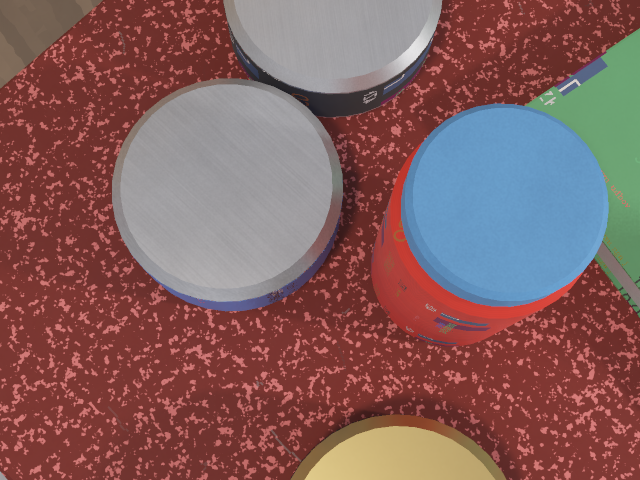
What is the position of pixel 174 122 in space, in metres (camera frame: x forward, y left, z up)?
(0.330, 0.054, 0.043)

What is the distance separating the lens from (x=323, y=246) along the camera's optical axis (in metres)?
0.325

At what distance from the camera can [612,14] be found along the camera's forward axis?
379 mm

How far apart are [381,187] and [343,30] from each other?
0.212 feet

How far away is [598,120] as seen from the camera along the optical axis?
34.9 cm

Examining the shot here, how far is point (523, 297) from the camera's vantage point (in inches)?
9.47

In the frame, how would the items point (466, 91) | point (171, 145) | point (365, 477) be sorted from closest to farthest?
1. point (365, 477)
2. point (171, 145)
3. point (466, 91)

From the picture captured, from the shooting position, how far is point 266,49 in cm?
33.7

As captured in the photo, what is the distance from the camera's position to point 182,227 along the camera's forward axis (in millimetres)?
322

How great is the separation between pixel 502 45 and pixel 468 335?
13.7 centimetres

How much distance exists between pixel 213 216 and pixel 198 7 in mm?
106

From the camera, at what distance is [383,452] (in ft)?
1.005

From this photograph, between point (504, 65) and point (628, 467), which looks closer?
point (628, 467)

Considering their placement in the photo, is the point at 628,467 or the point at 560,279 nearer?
the point at 560,279

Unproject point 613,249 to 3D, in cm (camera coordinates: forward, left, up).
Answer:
(33.9, -11.1, -0.4)

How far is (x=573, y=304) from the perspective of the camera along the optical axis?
0.353 meters

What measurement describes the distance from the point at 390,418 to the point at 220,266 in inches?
3.15
